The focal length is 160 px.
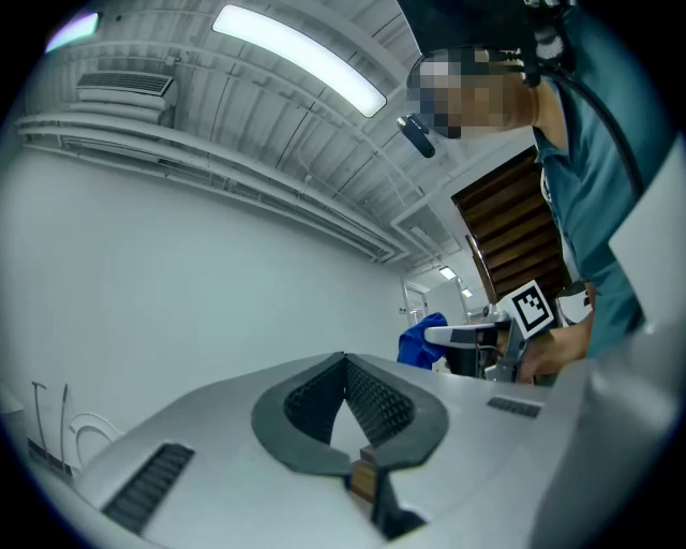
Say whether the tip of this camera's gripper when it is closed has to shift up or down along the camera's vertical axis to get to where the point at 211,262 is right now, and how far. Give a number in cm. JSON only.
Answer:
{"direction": "up", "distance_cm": 15.1}

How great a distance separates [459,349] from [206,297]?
4.563ft

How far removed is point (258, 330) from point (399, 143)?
6.886 ft

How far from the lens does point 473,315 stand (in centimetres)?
462.3

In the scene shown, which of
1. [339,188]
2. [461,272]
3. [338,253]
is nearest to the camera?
[339,188]

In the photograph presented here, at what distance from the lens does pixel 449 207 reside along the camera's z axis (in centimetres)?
170.3

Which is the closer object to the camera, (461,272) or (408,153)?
(408,153)

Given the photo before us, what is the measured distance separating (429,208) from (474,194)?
0.63m

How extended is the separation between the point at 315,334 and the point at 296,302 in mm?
336

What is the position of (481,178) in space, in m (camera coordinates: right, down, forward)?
(1.669, -1.155, 1.419)

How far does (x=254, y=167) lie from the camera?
1.06 m

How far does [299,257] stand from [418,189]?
4.760ft

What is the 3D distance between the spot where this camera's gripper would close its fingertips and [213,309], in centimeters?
128.7

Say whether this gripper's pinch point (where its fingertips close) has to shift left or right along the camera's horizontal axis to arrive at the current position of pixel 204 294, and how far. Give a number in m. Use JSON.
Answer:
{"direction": "left", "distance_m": 1.011}

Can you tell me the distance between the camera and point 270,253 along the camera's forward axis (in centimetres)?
143.9

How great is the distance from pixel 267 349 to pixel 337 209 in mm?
1392

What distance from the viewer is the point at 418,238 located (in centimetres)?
232.3

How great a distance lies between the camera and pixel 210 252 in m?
1.08

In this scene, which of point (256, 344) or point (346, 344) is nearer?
point (256, 344)

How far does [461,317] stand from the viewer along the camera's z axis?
2.44 metres

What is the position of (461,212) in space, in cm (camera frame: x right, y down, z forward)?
(149.2, -77.7, 170.1)

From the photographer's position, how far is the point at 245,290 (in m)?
1.18

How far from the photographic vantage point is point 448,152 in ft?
4.08

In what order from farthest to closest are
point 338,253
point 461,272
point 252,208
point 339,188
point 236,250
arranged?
point 461,272 → point 338,253 → point 339,188 → point 252,208 → point 236,250

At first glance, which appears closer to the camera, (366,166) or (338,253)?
(366,166)

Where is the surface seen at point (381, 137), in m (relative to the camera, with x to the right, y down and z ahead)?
(0.362, -1.293, 1.242)

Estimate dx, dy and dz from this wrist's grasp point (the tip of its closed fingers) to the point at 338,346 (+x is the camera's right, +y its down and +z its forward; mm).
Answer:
(-52, 663, 1412)
